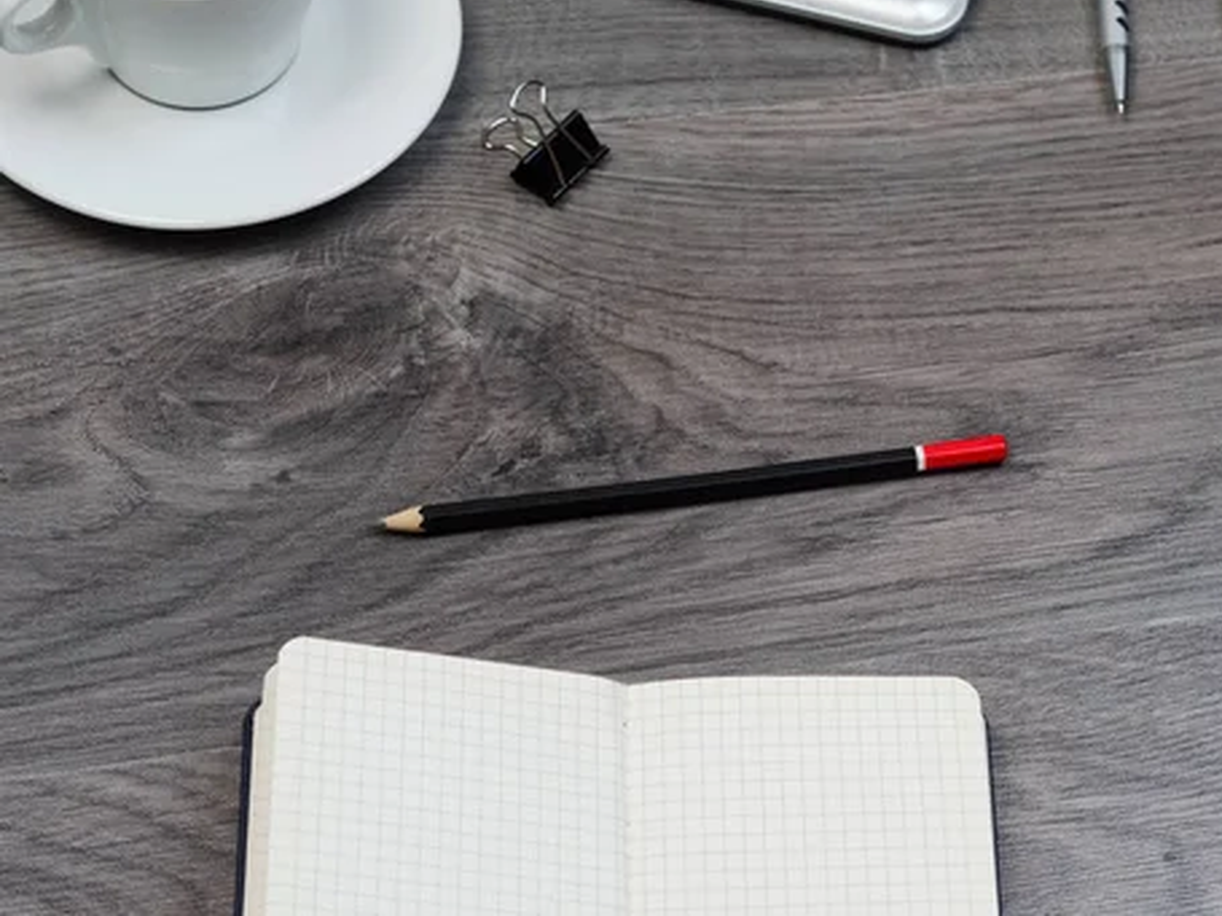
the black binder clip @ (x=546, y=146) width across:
2.5 centimeters
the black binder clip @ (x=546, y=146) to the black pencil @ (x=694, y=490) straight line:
11.7 centimeters
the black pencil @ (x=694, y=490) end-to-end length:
17.4 centimeters
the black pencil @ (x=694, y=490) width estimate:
0.6 centimeters
